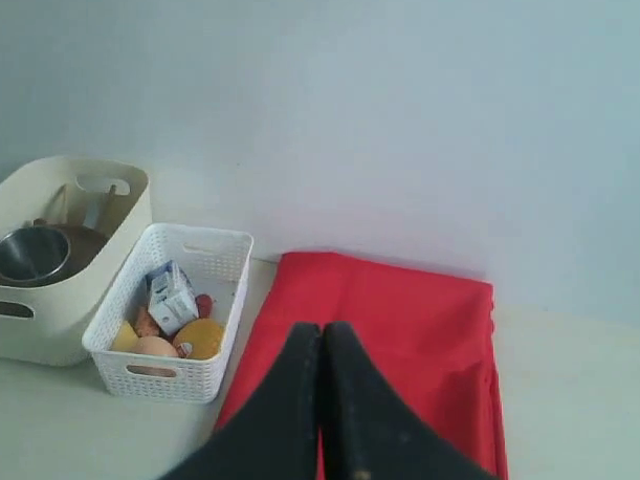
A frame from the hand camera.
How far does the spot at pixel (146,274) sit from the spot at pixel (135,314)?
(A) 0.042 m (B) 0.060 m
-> B
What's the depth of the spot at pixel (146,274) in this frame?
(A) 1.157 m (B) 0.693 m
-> B
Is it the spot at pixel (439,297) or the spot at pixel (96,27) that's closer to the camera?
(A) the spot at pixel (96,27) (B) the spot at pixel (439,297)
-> A
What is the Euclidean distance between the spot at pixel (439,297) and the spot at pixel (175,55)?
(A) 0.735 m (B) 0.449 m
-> B
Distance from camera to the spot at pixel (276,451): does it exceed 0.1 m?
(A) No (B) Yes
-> A
